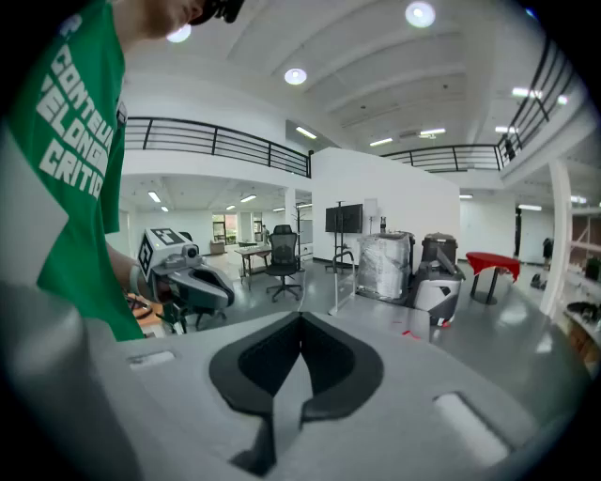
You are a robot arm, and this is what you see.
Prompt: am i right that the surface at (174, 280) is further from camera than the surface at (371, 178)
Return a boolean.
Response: false

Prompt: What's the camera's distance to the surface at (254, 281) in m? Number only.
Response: 2.96

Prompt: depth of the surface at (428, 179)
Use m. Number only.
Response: 2.19

